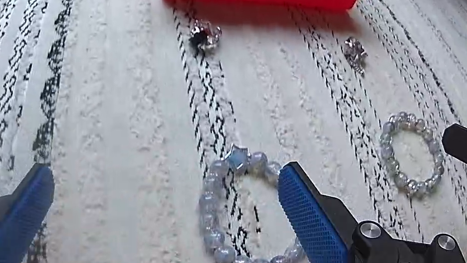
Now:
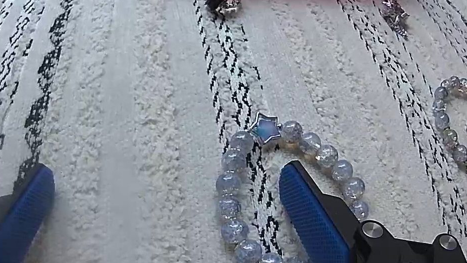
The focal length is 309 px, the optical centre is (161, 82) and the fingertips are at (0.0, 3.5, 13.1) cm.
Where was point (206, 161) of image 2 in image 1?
[190, 183]
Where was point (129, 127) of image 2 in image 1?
[126, 153]
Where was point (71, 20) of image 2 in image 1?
[67, 47]
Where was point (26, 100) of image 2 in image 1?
[31, 124]
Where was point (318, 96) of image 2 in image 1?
[282, 129]
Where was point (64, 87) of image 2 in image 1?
[67, 114]
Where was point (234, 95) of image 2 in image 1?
[212, 127]
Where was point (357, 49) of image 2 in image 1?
[317, 87]
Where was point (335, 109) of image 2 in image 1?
[295, 140]
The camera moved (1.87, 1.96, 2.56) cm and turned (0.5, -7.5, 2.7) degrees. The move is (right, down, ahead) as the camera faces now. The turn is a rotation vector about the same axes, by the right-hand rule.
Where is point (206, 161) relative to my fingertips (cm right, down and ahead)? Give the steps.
Same point in image 1: (190, 183)
Lens distortion: small
With the camera's turn undone = (190, 183) rotated by (-0.5, 7.5, -2.7) degrees = (237, 186)
Shift in x = 237 - 206 = 31 px
Pixels from centre = 237 - 161 = 76 px
Depth = (focal length × move right - pixels from centre × move ahead) / shift = (309 × 1.87 - 76 × 2.56) / 31 = (577.83 - 194.56) / 31 = 383.27 / 31 = 12.4 cm
Right of the camera = (x - centre x) × depth / focal length = (206 - 161) × 12.4 / 309 = 1.8 cm
Down from the camera = (y - centre y) × depth / focal length = (161 - 82) × 12.4 / 309 = 3.2 cm
Offset = (right, down, depth) - fingertips = (1.8, 3.2, 12.4) - (0.0, 3.5, 13.1) = (1.8, -0.3, -0.7) cm
Between the fingers? yes
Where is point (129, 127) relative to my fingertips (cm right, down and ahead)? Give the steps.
Same point in image 1: (126, 153)
Lens distortion: small
With the camera's turn undone = (126, 153) rotated by (-0.5, 7.5, -2.7) degrees = (170, 156)
Shift in x = 170 - 129 = 41 px
Pixels from centre = 170 - 161 = 9 px
Depth = (focal length × move right - pixels from centre × move ahead) / shift = (309 × 1.87 - 9 × 2.56) / 41 = (577.83 - 23.04) / 41 = 554.79 / 41 = 13.5 cm
Right of the camera = (x - centre x) × depth / focal length = (129 - 161) × 13.5 / 309 = -1.4 cm
Down from the camera = (y - centre y) × depth / focal length = (127 - 82) × 13.5 / 309 = 2.0 cm
Offset = (right, down, depth) - fingertips = (-1.4, 2.0, 13.5) - (0.0, 3.5, 13.1) = (-1.4, -1.5, 0.4) cm
Between the fingers? maybe
